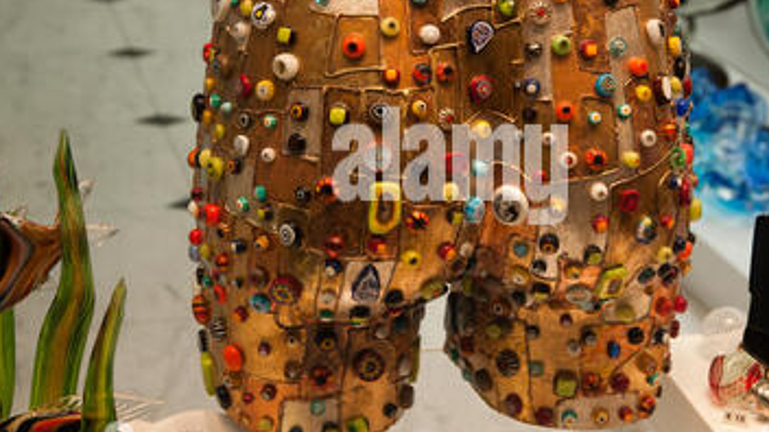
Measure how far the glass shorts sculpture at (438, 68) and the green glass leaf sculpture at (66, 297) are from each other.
The green glass leaf sculpture at (66, 297) lies at a distance from the glass shorts sculpture at (438, 68) of about 1 foot.
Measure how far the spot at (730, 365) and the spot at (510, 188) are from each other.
The spot at (510, 188) lies at a distance from the spot at (730, 365) of about 1 foot.
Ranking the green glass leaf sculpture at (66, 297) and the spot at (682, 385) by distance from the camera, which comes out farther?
Between the spot at (682, 385) and the green glass leaf sculpture at (66, 297), the one that lies farther from the camera is the spot at (682, 385).
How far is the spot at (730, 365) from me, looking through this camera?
Looking through the camera, the spot at (730, 365) is about 5 feet away.
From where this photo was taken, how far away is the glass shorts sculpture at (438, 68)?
The scene depth at the glass shorts sculpture at (438, 68) is 4 feet.
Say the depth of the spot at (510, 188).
From the viewpoint of this photo, the spot at (510, 188) is 4 feet away.
